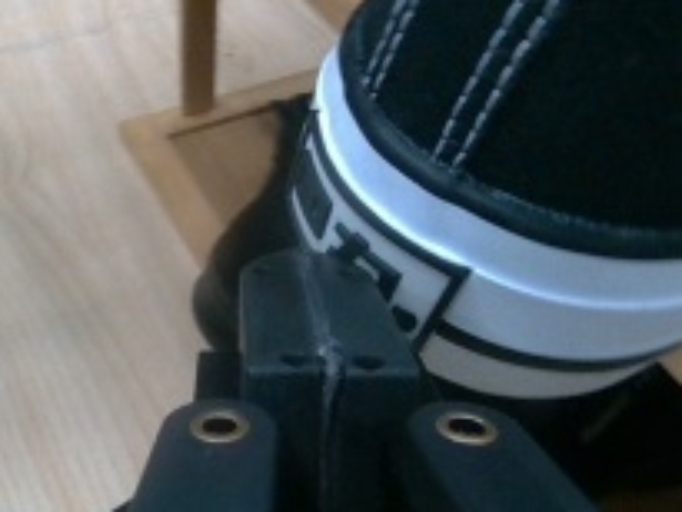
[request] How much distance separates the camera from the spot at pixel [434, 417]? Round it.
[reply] Its depth is about 8 cm.
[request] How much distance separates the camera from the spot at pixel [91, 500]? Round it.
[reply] Its depth is about 27 cm.
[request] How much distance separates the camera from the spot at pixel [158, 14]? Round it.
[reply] Its depth is about 49 cm.
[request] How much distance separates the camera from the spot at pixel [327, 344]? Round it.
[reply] Its depth is about 9 cm.
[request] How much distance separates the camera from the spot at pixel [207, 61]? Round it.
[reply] Its depth is about 39 cm.
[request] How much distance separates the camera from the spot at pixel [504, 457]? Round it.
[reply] Its depth is about 7 cm.
